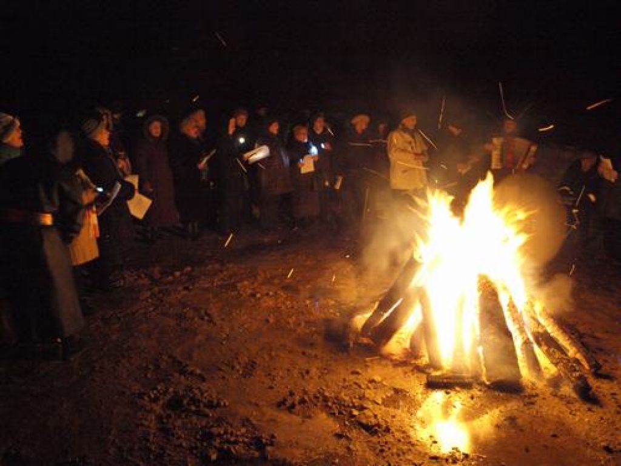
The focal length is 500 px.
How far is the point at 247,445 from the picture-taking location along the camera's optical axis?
3.80 metres

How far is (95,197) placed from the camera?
5.67 m

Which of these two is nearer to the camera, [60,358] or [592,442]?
[592,442]

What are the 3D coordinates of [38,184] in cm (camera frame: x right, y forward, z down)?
(-259, 473, -46)

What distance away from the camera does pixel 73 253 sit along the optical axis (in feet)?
18.6

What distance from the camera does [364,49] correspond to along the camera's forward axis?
19.6m

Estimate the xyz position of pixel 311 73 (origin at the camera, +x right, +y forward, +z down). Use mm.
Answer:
(32, 17625, -5657)

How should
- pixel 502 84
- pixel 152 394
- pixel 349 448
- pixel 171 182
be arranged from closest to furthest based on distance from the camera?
pixel 349 448, pixel 152 394, pixel 171 182, pixel 502 84

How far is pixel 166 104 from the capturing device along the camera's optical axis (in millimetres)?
13820

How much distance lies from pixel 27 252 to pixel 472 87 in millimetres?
18453

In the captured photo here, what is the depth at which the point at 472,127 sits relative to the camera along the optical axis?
40.1 ft

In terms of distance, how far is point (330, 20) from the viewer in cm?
1977

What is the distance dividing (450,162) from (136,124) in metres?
6.67

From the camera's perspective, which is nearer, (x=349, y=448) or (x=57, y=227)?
(x=349, y=448)

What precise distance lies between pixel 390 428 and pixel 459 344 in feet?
4.80

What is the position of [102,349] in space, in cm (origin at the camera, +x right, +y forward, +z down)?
(-223, 534, 125)

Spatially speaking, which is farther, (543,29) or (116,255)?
(543,29)

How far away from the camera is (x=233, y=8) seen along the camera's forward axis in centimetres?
1820

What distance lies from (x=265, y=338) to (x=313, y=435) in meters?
1.78

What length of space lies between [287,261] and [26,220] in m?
4.18

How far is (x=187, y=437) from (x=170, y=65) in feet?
45.4

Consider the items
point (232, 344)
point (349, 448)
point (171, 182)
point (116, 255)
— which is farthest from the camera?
point (171, 182)

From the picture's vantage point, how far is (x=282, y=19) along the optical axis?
18.9 metres
